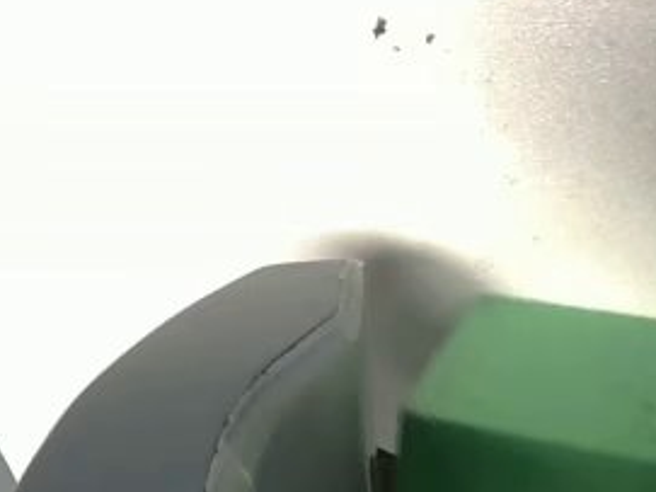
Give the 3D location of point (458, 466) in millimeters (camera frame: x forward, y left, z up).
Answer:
(116, -16, -28)

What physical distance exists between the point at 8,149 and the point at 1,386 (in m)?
0.06

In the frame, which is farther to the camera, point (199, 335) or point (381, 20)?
point (381, 20)

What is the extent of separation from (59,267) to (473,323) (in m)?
0.09

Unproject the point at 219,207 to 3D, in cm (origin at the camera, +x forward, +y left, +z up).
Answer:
(16.6, 1.9, 0.6)

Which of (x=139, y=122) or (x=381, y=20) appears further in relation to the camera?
(x=139, y=122)

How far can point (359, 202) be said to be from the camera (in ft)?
0.51

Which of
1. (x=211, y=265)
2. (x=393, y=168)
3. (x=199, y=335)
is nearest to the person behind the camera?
(x=199, y=335)

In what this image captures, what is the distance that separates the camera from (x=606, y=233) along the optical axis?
141 mm

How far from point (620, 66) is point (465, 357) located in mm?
45

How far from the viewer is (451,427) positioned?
11.6cm

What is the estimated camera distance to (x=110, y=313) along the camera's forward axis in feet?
0.60

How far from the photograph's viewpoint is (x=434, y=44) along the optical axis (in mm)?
142

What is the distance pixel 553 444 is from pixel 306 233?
0.06 meters

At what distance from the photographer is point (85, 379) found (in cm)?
19.3

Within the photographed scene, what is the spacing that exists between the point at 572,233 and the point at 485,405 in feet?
0.12

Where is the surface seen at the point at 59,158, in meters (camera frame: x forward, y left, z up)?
(0.176, 0.049, 0.015)

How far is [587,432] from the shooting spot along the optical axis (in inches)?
4.37

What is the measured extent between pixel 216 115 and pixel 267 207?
1.7 cm

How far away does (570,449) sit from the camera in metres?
0.11

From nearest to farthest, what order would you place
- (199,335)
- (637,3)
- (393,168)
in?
(199,335) < (637,3) < (393,168)

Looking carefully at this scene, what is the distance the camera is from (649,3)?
12.8cm

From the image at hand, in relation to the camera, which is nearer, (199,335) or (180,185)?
(199,335)
